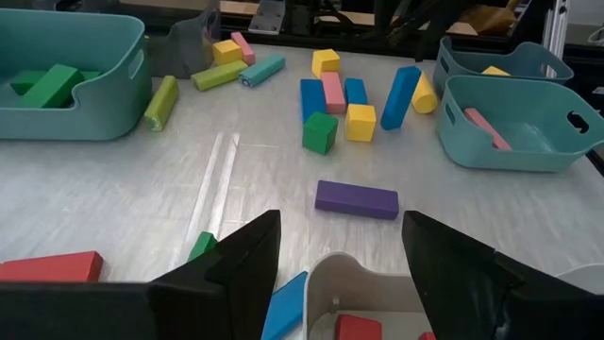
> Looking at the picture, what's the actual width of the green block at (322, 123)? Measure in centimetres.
3.5cm
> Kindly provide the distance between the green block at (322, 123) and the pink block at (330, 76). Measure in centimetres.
My estimate is 12.1cm.
